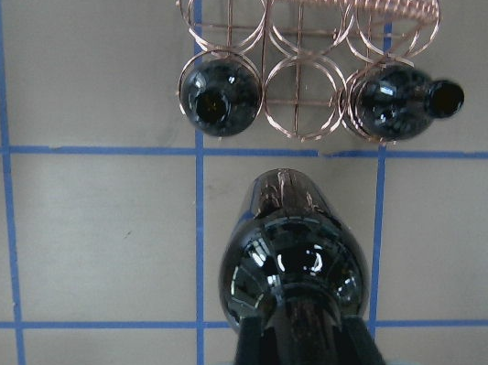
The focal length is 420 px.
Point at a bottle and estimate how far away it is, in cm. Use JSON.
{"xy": [399, 100], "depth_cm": 36.9}
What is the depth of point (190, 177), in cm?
54.9
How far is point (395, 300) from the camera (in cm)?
58.4
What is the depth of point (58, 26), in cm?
51.6
